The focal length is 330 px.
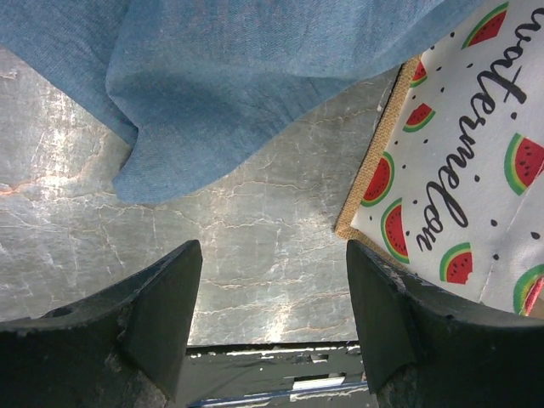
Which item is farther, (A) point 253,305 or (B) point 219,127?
(A) point 253,305

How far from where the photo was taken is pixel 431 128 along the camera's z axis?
229 millimetres

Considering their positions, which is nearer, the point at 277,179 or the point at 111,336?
the point at 111,336

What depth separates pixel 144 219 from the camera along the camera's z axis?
0.229 m

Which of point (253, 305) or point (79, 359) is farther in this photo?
point (253, 305)

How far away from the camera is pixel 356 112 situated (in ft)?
0.847

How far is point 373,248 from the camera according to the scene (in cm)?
27.0

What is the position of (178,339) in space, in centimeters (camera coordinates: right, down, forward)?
(-3.3, 4.6, 11.2)

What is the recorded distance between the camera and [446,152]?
8.34 inches

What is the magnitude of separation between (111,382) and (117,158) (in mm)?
167

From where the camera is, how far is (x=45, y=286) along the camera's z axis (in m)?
0.221

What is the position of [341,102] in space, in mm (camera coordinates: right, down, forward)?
(48, -76, 249)

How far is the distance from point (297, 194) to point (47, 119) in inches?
6.77

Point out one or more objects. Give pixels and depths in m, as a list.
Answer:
- blue cloth (255, 76): 0.217 m

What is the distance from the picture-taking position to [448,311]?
7.2cm

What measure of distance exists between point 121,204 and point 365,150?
0.191m

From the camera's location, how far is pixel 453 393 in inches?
2.52

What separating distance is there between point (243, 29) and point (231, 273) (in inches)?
7.26
